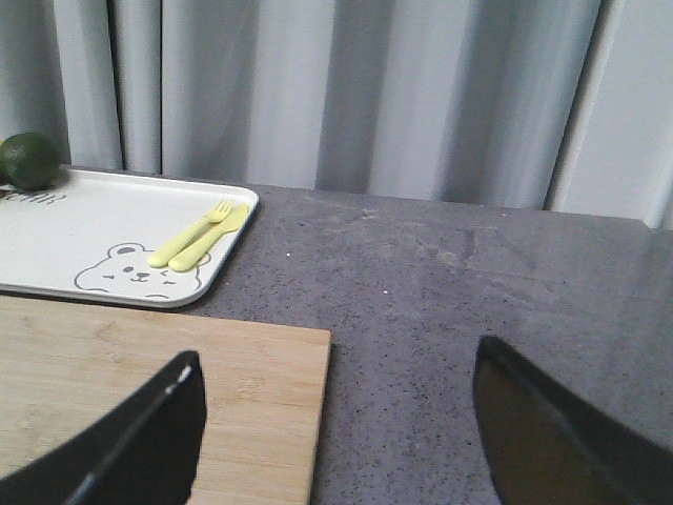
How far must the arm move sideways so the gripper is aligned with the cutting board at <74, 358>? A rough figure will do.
left by 189mm
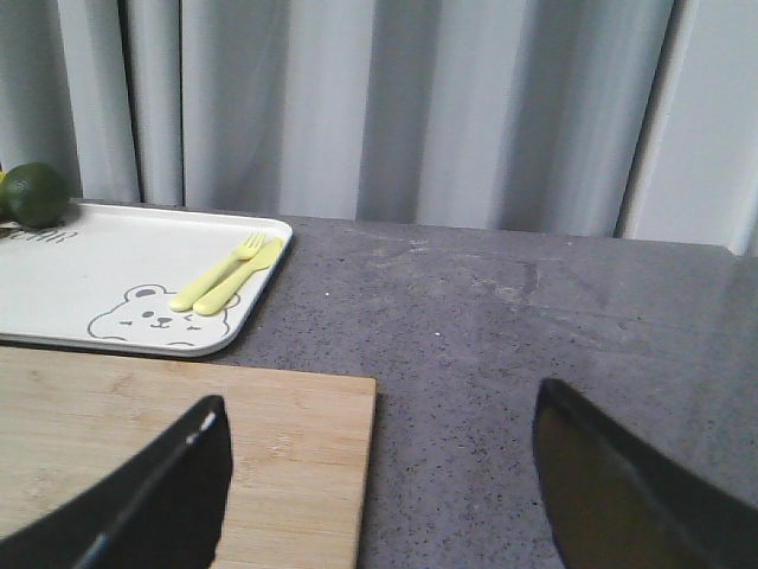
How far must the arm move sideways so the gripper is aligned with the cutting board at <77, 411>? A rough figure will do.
left by 195mm
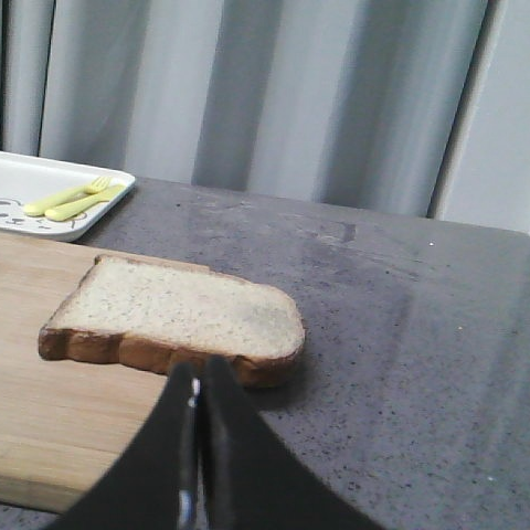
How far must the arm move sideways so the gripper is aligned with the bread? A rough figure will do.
left by 32mm
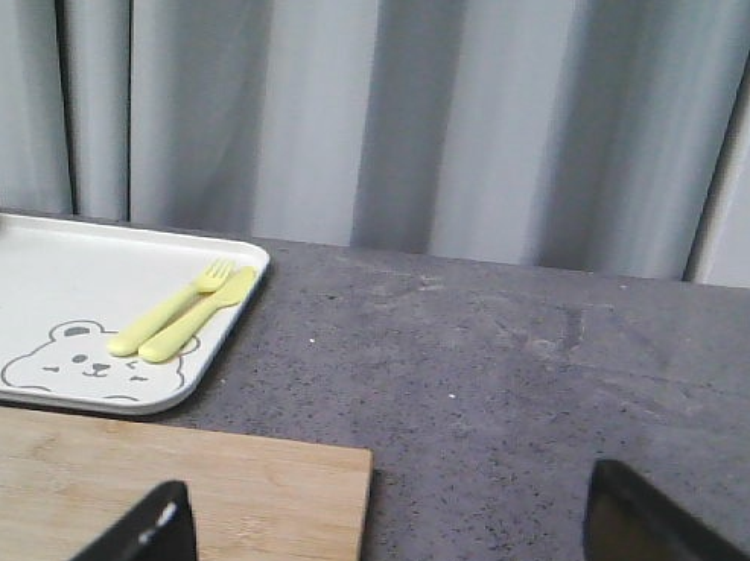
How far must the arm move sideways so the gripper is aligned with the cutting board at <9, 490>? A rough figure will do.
left by 186mm
